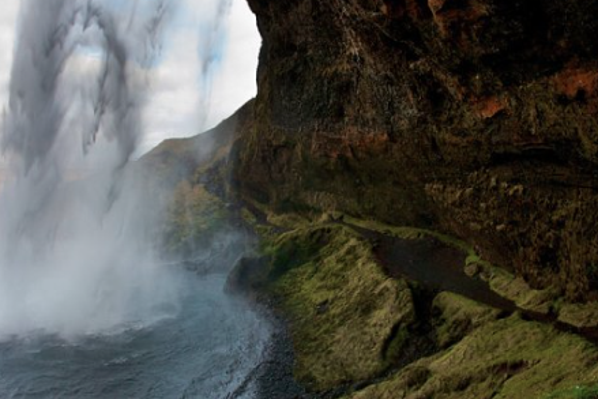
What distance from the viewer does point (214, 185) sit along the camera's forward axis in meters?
41.6

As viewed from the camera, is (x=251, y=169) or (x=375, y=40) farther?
(x=251, y=169)

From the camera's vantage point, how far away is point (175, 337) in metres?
21.9

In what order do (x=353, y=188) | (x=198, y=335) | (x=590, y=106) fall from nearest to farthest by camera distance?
(x=590, y=106), (x=198, y=335), (x=353, y=188)

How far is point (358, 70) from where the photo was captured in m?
24.9

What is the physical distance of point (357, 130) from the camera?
25596mm

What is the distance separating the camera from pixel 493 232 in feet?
61.5

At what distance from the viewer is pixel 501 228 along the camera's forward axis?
60.2ft

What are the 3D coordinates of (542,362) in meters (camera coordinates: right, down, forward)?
(4.77, 3.22, 12.27)

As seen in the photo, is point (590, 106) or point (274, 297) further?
point (274, 297)

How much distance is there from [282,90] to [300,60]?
266 centimetres

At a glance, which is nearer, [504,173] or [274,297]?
[504,173]

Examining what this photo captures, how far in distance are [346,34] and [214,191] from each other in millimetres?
19548

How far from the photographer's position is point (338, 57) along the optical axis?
86.7 feet

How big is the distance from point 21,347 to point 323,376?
35.7 ft

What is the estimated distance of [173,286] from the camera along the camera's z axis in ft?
95.7

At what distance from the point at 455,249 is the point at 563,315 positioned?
6.67m

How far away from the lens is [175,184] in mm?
44492

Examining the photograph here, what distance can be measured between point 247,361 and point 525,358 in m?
9.27

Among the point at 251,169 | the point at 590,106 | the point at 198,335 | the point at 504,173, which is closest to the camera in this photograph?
the point at 590,106

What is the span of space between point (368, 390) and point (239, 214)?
23.1 metres

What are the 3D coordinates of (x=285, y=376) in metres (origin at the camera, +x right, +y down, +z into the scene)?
(-0.44, 5.26, 17.95)

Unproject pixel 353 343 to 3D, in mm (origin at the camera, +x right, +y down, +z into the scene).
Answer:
(1592, 4319, 18232)
